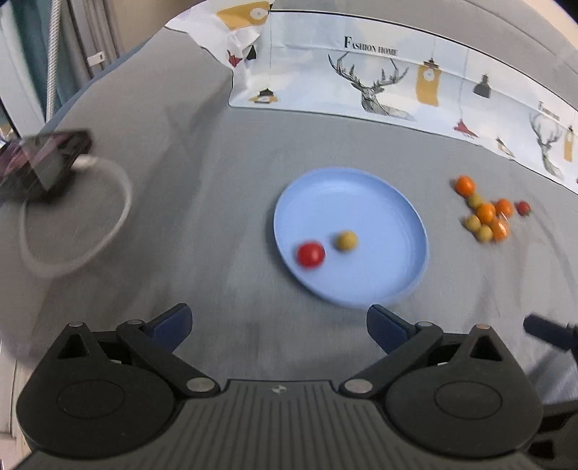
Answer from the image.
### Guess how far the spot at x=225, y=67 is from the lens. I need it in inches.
15.3 inches.

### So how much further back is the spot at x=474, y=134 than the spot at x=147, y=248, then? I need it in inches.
10.0 inches.

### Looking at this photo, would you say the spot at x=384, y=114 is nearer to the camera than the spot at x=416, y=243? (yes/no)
No.

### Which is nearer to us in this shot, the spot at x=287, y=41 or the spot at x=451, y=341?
The spot at x=451, y=341.

